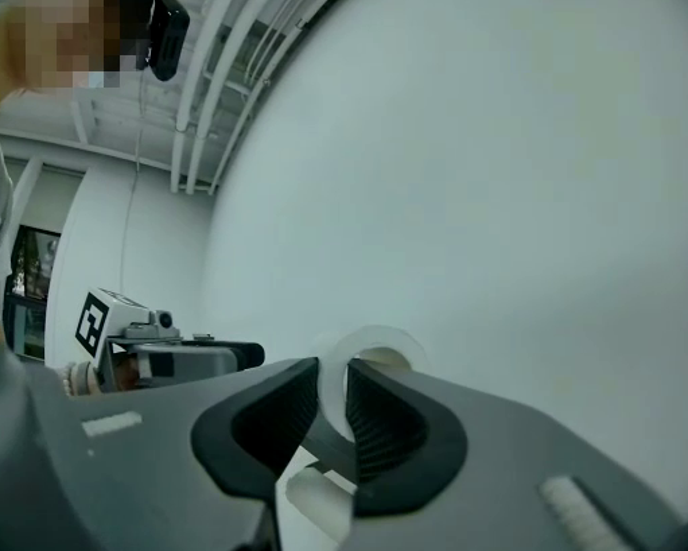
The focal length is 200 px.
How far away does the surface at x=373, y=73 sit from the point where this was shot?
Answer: Around 0.250 m.
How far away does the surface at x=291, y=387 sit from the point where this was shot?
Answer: Around 0.082 m.
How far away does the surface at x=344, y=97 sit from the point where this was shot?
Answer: Around 0.310 m.
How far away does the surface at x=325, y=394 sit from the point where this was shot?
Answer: Around 0.104 m.
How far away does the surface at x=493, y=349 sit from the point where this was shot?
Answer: Around 0.121 m.
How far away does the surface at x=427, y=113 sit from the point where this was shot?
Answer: Around 0.176 m.
